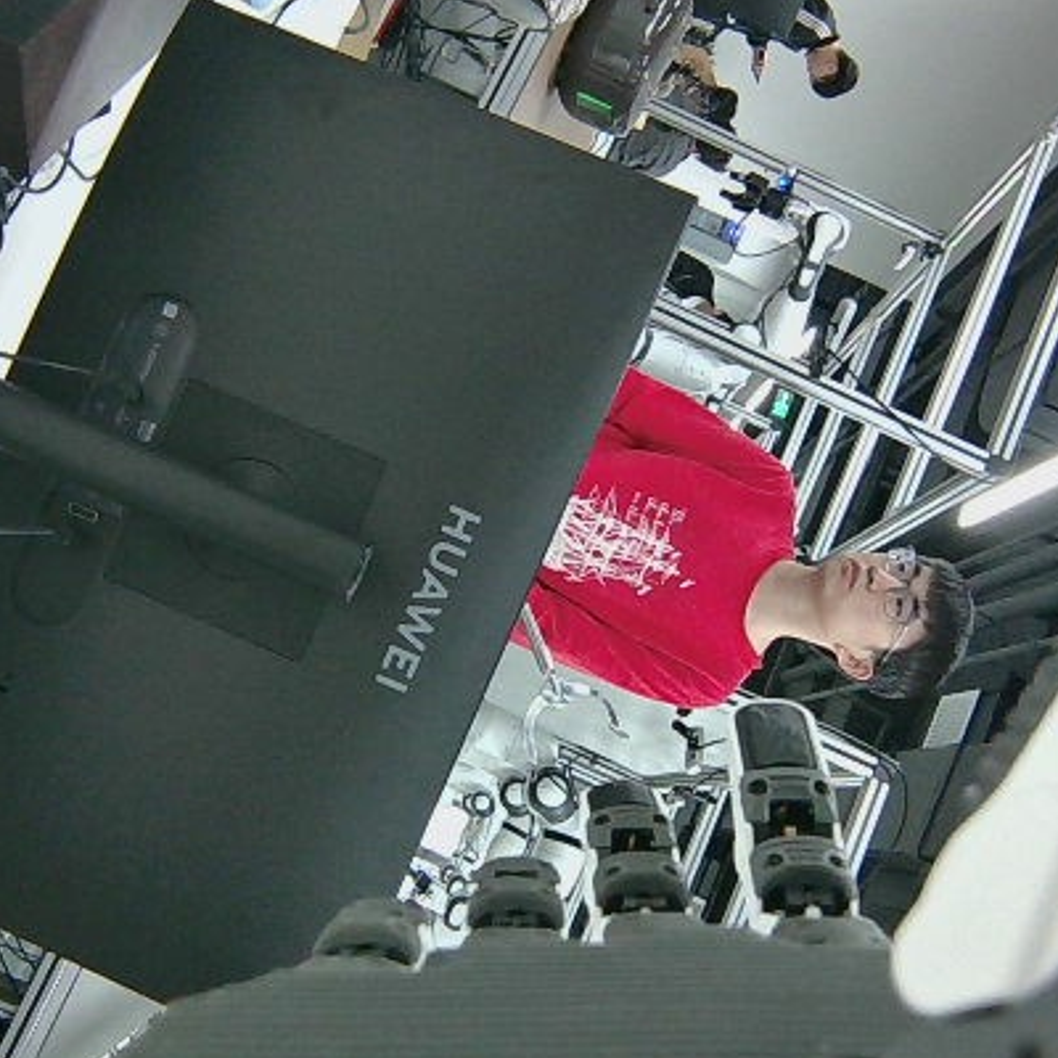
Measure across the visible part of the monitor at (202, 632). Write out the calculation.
Actual span: about 52.5 cm
Opposite edges: (63, 954), (440, 89)
Span in the image = sqrt((440 - 63)^2 + (954 - 89)^2) = 944 px
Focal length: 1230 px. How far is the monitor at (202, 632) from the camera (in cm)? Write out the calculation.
Distance from the camera = focal length * actual span / span in the image = 1230 * 52.5 / 944 = 68.4 cm
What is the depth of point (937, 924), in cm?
9.3
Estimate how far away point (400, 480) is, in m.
0.670
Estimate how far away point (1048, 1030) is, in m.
0.082
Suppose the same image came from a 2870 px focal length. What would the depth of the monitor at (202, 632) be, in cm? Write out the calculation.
Distance from the camera = focal length * actual span / span in the image = 2870 * 52.5 / 944 = 159.6 cm
